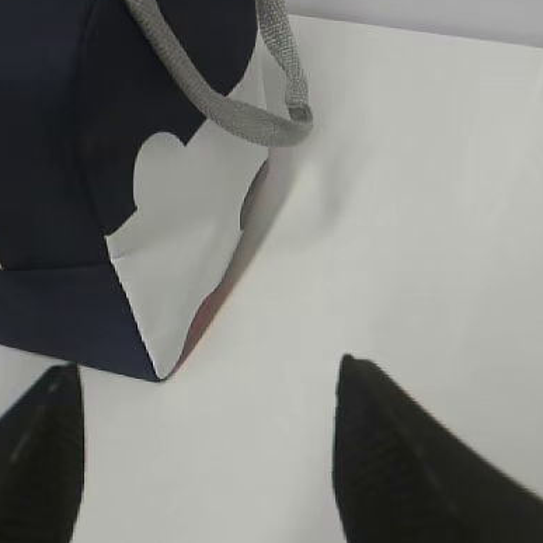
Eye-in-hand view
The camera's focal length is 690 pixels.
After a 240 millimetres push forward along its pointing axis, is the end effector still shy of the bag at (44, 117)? nope
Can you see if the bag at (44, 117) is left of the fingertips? yep
